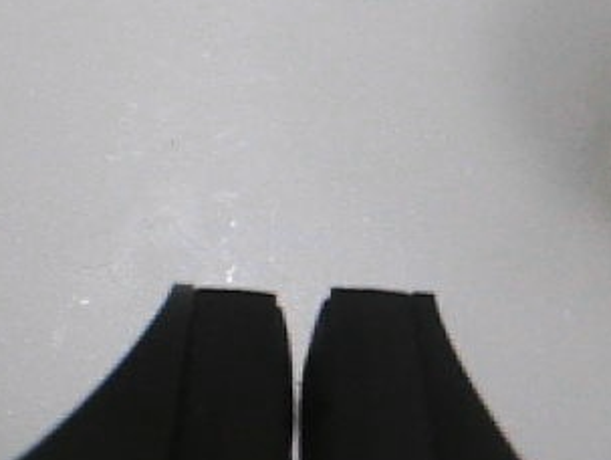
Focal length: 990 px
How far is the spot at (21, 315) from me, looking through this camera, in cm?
The spot at (21, 315) sits about 37.9 cm away.
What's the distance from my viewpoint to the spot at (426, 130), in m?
Its depth is about 0.445 m.
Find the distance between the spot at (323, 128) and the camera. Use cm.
About 44.4 cm from the camera.
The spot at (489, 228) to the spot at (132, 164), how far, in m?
roughly 0.154 m
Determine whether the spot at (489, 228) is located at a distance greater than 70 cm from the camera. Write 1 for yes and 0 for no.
0
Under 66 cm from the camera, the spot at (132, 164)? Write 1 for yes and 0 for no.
1
